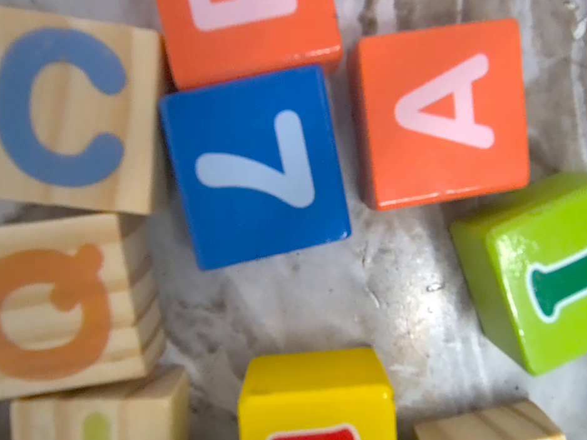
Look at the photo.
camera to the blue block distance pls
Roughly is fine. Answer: 0.07 metres
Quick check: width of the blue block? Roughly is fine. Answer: 0.03 metres
